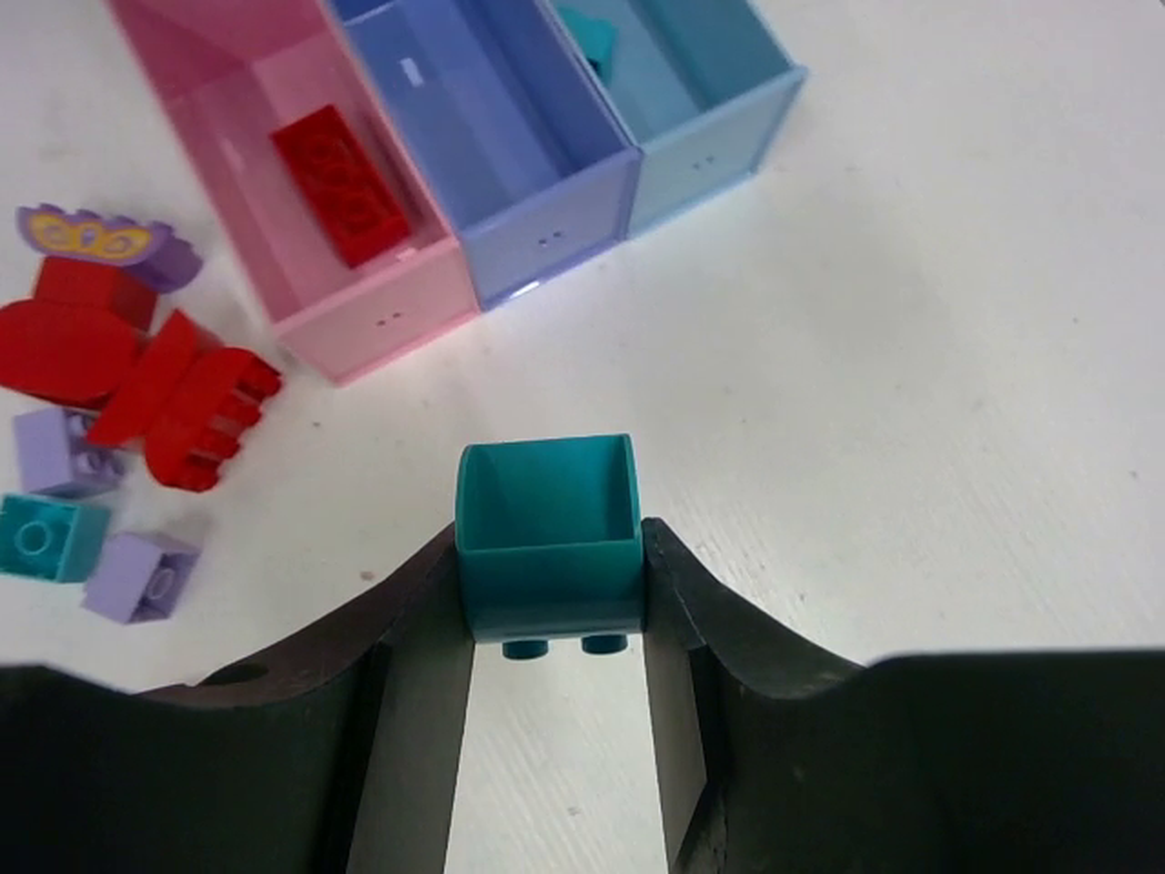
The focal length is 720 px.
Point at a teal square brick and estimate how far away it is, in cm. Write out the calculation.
Location: (50, 538)
Endpoints: (44, 580), (56, 501)
Size in the image = sqrt((56 - 44)^2 + (580 - 501)^2) = 80 px
Actual size: about 3.2 cm
Distance from the camera = focal length * actual size / size in the image = 720 * 3.2 / 80 = 28.8 cm
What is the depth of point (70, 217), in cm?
29.8
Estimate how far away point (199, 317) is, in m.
0.324
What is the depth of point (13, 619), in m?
0.298
